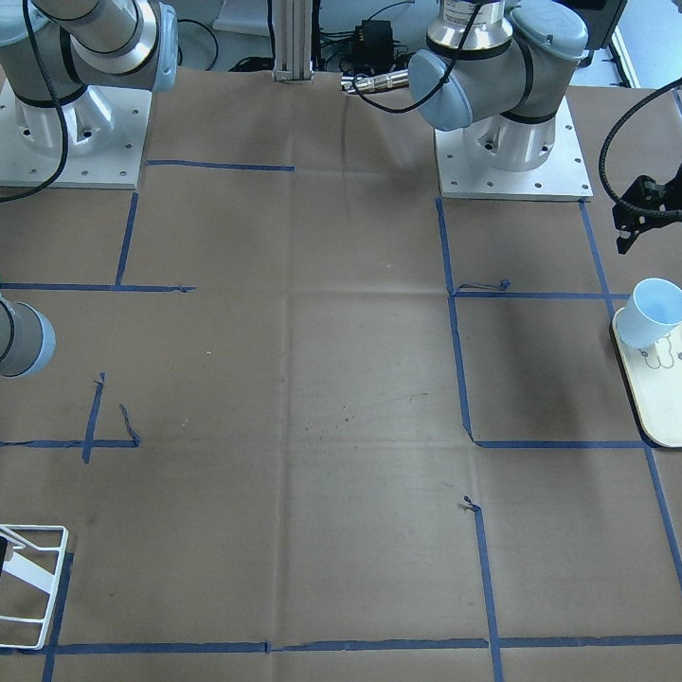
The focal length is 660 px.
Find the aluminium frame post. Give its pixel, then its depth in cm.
(292, 19), 109.0 cm
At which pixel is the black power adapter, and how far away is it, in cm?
(373, 37), 227.1 cm
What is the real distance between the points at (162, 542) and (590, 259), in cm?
75.0
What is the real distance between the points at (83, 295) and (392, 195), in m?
0.50
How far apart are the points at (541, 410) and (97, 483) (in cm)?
58.7
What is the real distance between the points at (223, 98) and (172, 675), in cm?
91.3
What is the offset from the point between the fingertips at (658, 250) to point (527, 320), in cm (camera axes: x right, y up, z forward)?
-9.8, -7.4, 19.5
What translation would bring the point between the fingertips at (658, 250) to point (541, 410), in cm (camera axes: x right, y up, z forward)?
-9.9, -19.9, 12.6
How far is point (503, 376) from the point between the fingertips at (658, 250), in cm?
25.7
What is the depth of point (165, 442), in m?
0.85
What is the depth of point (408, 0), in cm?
240.5
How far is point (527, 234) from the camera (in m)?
1.05
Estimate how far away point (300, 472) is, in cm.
83.5
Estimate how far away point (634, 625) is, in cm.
76.4
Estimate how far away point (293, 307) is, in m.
0.95
